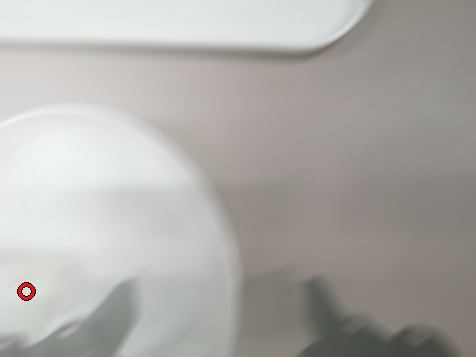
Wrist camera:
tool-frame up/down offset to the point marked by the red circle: 1.5cm down.
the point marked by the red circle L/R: Left.
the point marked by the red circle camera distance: 18.5cm.
